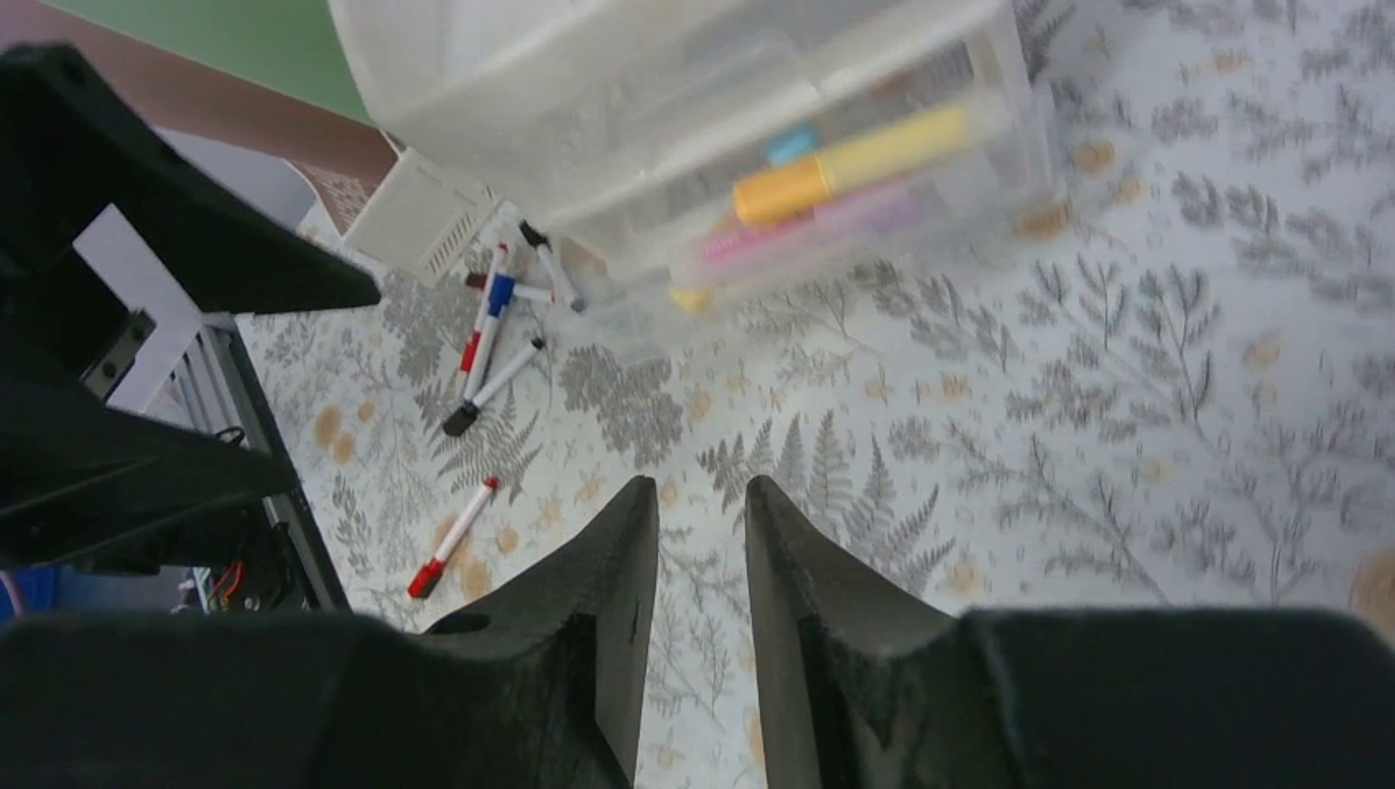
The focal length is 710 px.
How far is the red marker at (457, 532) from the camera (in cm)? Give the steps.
True size: about 10.6 cm
Edges: (414, 597), (495, 476)
Size in the image = sqrt((495 - 414)^2 + (597 - 476)^2) = 146 px
Depth = focal length * true size / size in the image = 710 * 10.6 / 146 = 51.5 cm
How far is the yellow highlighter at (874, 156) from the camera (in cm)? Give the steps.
True size: about 11.9 cm
Edges: (733, 209), (1000, 110)
Size in the image = sqrt((1000 - 733)^2 + (209 - 110)^2) = 285 px
Depth = focal length * true size / size in the image = 710 * 11.9 / 285 = 29.6 cm
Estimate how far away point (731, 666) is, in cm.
39.1
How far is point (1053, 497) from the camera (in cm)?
33.1
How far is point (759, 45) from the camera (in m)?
0.264
